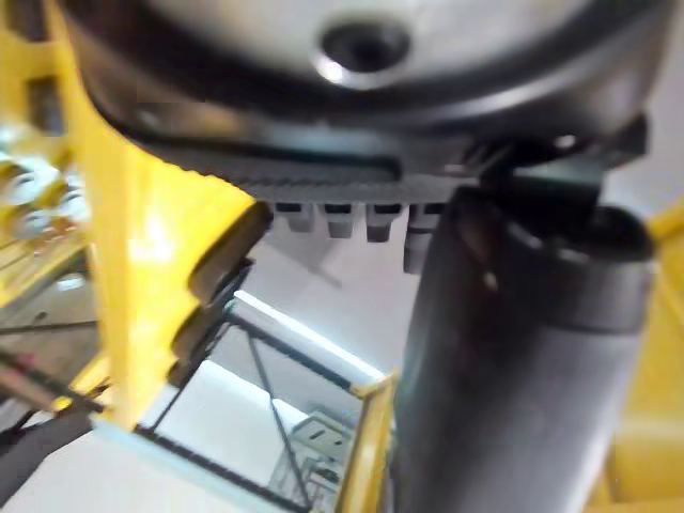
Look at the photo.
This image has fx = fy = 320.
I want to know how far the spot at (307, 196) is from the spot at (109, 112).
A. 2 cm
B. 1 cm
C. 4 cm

C

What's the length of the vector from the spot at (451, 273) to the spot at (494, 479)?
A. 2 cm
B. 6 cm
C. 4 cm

C

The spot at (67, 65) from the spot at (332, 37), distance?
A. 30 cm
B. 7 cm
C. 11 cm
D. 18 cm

D

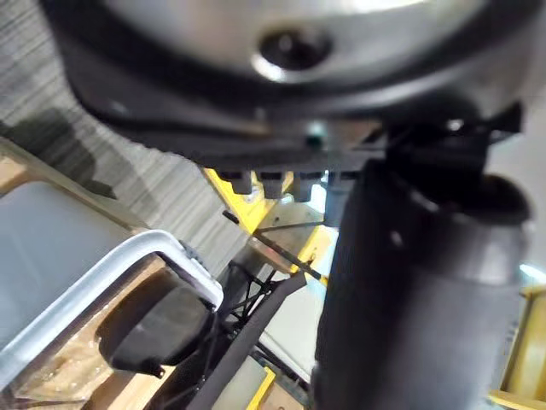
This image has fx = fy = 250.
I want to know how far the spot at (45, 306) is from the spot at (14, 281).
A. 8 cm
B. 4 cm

A

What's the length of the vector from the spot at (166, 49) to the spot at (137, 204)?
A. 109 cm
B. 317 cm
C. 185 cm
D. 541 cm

A

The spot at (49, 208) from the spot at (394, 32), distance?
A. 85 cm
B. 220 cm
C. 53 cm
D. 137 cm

C

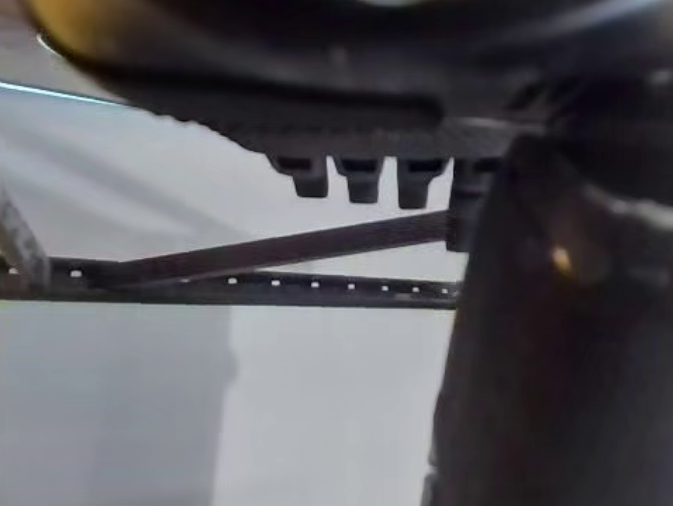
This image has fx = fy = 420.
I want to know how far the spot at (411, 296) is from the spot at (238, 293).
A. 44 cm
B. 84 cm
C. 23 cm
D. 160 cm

C

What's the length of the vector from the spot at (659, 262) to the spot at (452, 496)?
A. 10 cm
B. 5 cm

B

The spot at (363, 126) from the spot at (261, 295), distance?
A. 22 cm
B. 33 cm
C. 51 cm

C

